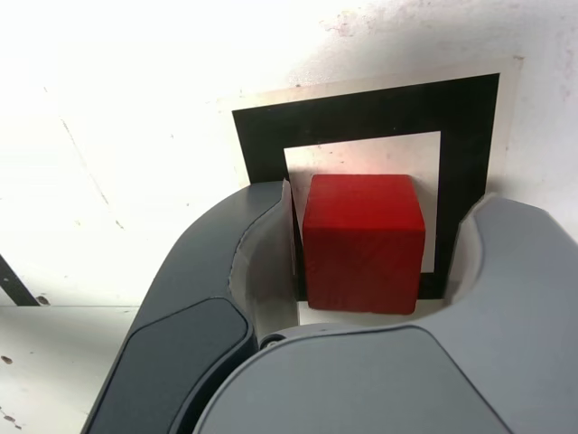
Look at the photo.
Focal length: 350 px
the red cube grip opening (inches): 1.5
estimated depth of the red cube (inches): 4.5
